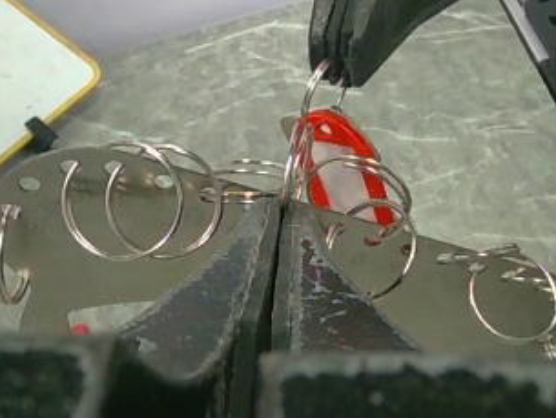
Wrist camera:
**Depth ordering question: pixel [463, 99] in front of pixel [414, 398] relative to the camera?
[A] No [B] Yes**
A

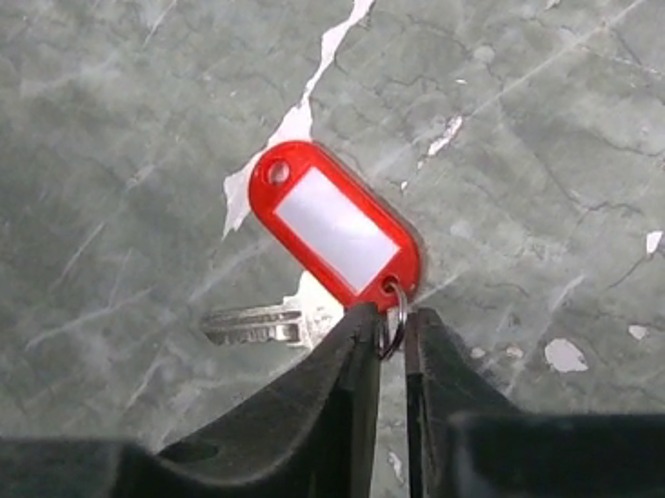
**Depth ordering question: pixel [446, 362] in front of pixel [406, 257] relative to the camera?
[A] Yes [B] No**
A

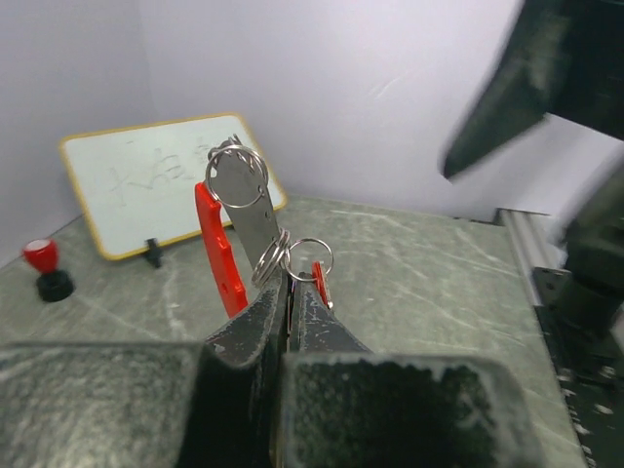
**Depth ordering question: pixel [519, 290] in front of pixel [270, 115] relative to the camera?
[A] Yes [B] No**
A

